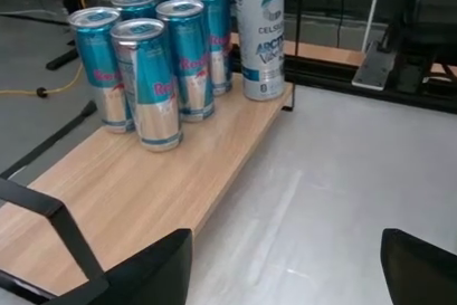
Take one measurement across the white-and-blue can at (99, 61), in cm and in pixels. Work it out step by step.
Real size: about 13.0 cm
Edge pixels: (93, 8), (108, 129)
Size in the image = sqrt((108 - 93)^2 + (129 - 8)^2) = 122 px
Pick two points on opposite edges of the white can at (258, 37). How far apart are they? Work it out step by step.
Real size: about 5.3 cm
Edge pixels: (239, 37), (283, 37)
Size in the image = 283 - 239 = 44 px
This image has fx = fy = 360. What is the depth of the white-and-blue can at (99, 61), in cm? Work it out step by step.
Depth = focal length * real size / size in the image = 360 * 13.0 / 122 = 38.4 cm
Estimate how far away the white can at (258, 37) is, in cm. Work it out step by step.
Depth = focal length * real size / size in the image = 360 * 5.3 / 44 = 43.4 cm
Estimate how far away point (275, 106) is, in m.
0.480
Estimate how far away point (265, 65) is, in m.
0.455
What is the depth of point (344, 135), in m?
0.507
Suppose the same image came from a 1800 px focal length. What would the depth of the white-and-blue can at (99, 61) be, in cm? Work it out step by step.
Depth = focal length * real size / size in the image = 1800 * 13.0 / 122 = 191.8 cm
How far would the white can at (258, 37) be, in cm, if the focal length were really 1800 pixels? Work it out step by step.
Depth = focal length * real size / size in the image = 1800 * 5.3 / 44 = 216.8 cm
